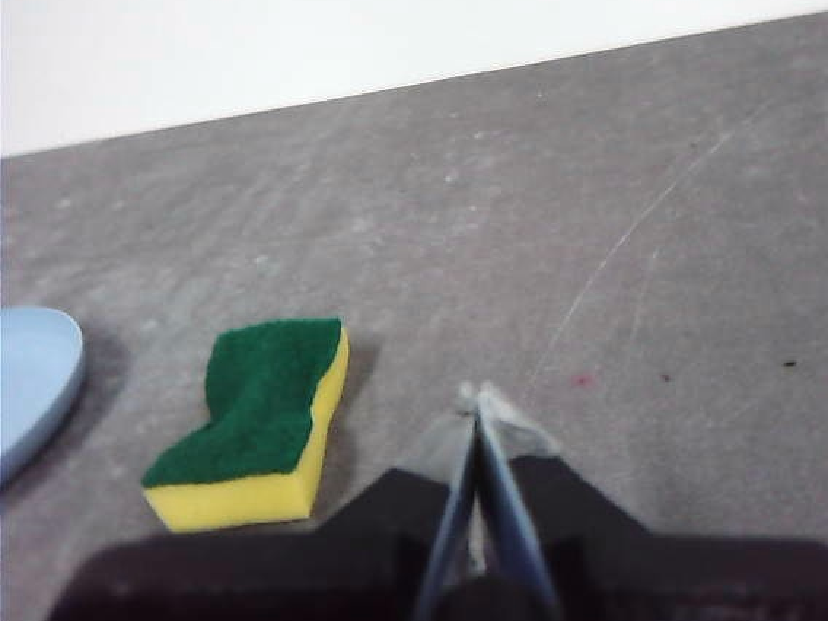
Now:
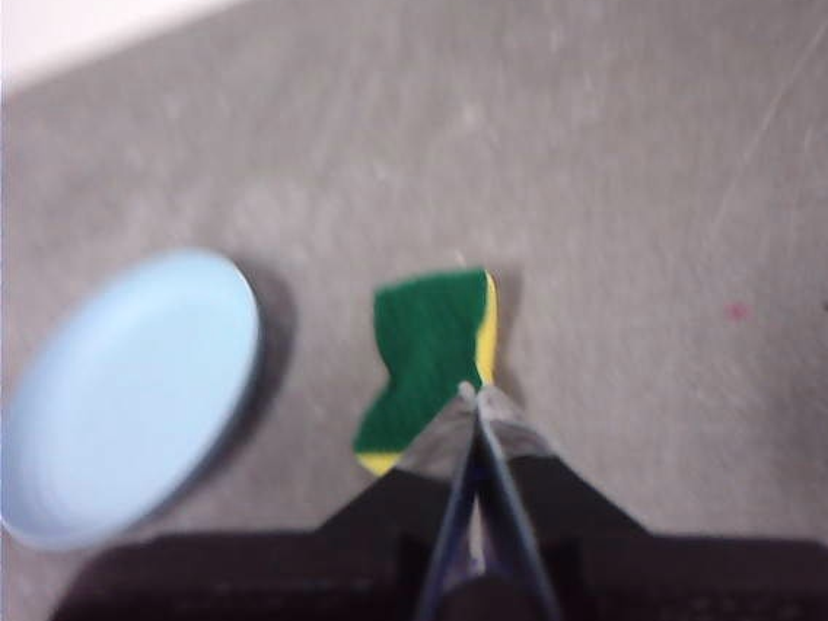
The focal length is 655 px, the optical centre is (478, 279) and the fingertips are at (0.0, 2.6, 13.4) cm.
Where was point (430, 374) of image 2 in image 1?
[257, 408]
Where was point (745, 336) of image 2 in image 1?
[588, 399]
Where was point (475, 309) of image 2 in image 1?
[323, 350]
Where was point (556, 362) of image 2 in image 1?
[398, 421]
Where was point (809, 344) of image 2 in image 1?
[647, 407]
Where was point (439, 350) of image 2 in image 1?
[272, 385]
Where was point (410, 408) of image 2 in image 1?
[223, 442]
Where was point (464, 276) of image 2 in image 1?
[318, 322]
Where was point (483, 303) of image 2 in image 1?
[332, 347]
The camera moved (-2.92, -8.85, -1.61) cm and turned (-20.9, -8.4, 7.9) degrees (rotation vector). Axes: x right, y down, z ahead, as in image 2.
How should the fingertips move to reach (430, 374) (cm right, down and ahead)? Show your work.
In image 1: (257, 408)
Lens distortion: small
Without the rotation = (257, 408) rotated by (20.9, 8.4, -7.9) degrees = (365, 188)
Parallax in y = 188 - 374 = -186 px
Pixels from centre = 188 - 279 = -91 px
Depth = (focal length * move down - pixels from centre * move ahead) / parallax = (655 * (-8.85) - (-91) * (-1.61)) / (-186) = (-5796.75 - 146.51) / (-186) = -5943.26 / (-186) = 32.0 cm
Right of the camera = (x - centre x) * depth / focal length = (430 - 478) * 32.0 / 655 = -2.3 cm
Down from the camera = (y - centre y) * depth / focal length = (374 - 279) * 32.0 / 655 = 4.6 cm
From the fingertips = (right, down, depth) - fingertips = (-2.3, 4.6, 32.0) - (0.0, 2.6, 13.4) = (-2.3, 2.0, 18.6) cm
If I closed now, would that point be between the fingertips? no
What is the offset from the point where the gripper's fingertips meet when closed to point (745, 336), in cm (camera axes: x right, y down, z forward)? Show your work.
In image 1: (588, 399)
Lens distortion: small
Without the rotation = (588, 399) rotated by (20.9, 8.4, -7.9) degrees = (691, 134)
Parallax in y = 134 - 336 = -202 px
Pixels from centre = 134 - 279 = -145 px
Depth = (focal length * move down - pixels from centre * move ahead) / parallax = (655 * (-8.85) - (-145) * (-1.61)) / (-202) = (-5796.75 - 233.45) / (-202) = -6030.2 / (-202) = 29.9 cm
Right of the camera = (x - centre x) * depth / focal length = (745 - 478) * 29.9 / 655 = 12.2 cm
Down from the camera = (y - centre y) * depth / focal length = (336 - 279) * 29.9 / 655 = 2.6 cm
From the fingertips = (right, down, depth) - fingertips = (12.2, 2.6, 29.9) - (0.0, 2.6, 13.4) = (12.2, 0.0, 16.5) cm
If I closed now, would that point be between the fingertips? no
